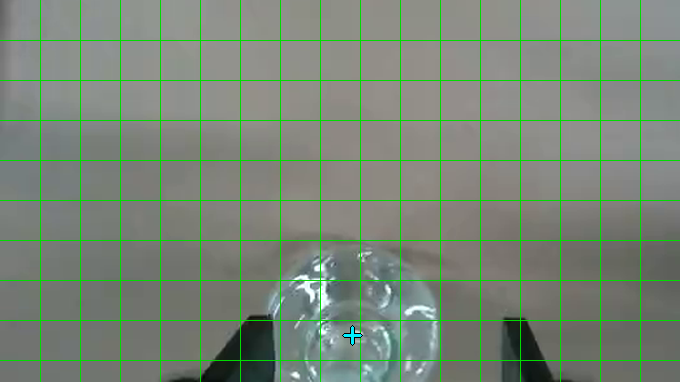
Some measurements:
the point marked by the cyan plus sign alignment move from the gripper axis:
Left 0.019 m and down 0.023 m
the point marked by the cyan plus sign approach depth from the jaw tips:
0.047 m
